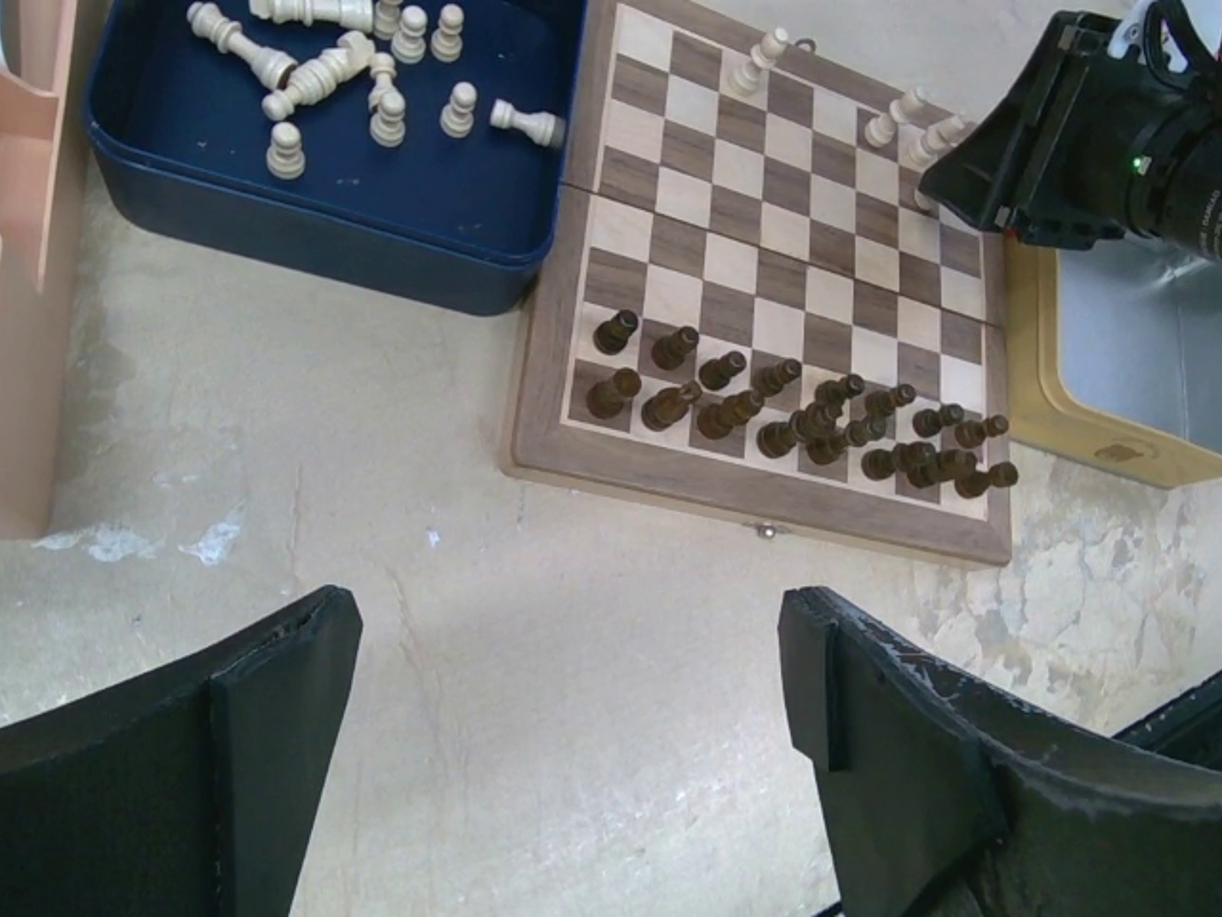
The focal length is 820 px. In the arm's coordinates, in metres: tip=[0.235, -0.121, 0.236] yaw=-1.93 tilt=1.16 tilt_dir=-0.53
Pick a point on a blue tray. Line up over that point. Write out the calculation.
Blue tray: at (335, 251)
Where the gripper would land: (409, 667)
Error right in the picture ~ -0.050 m
Error up in the picture ~ 0.170 m
Picture right, in the arm's axes = (cos(yaw), sin(yaw)) = (cos(-1.93), sin(-1.93)) = (-0.352, -0.936)
Picture up, in the arm's axes = (-sin(yaw), cos(yaw)) = (0.936, -0.352)
Move = error right * picture right + error up * picture up = -0.050 * (-0.352, -0.936) + 0.170 * (0.936, -0.352) = (0.177, -0.013) m
Target = tip + move = (0.235, -0.121) + (0.177, -0.013) = (0.412, -0.134) m
Distance to move = sqrt(0.177**2 + (-0.013)**2) = 0.177 m
Lined up to begin with (within 0.02 m)? 0.177 >= 0.02, so no
